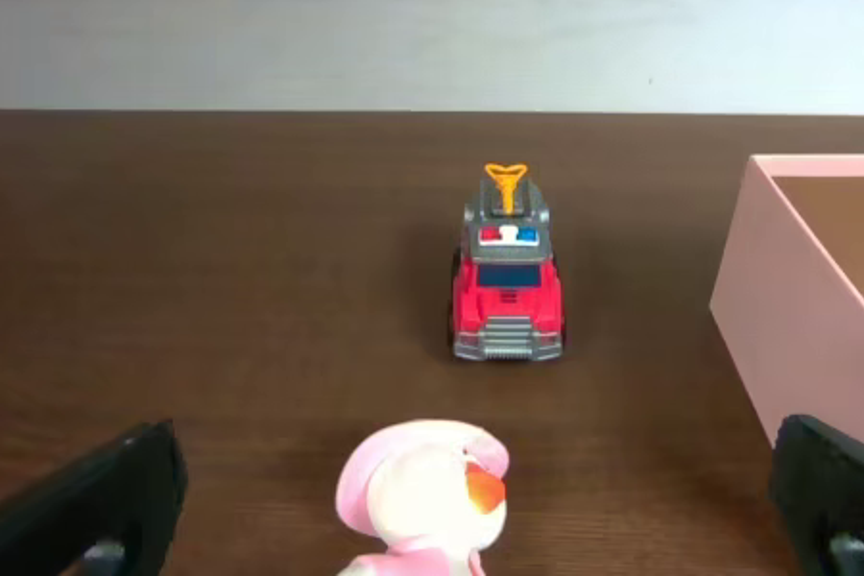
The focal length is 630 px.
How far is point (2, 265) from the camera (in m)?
0.419
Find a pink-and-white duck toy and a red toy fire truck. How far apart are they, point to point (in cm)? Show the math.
Pink-and-white duck toy: pixel (423, 488), depth ≈ 23.0 cm
Red toy fire truck: pixel (507, 315), depth ≈ 32.4 cm
Gap in the image plane ≈ 6.2 cm
Depth gap = 32.4 - 23.0 = 9.4 cm
Distance = sqrt(gap in the image plane^2 + depth gap^2) = sqrt(6.2^2 + 9.4^2) = 11.3 cm
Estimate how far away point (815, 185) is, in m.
0.326
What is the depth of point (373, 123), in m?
0.607
